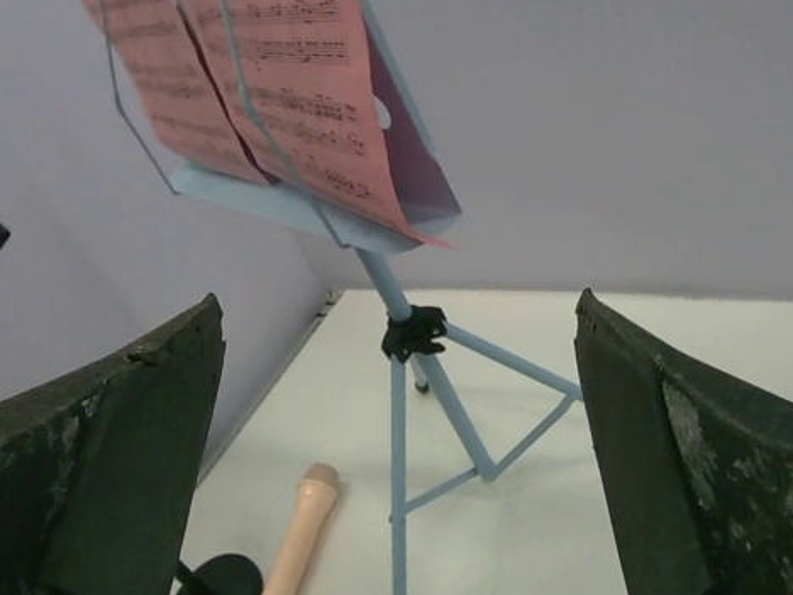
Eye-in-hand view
> What's the distance between the gripper's fingertips and the light-blue hole-dotted music stand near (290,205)? [cm] Reply in plain English.
That's about 29.7 centimeters.
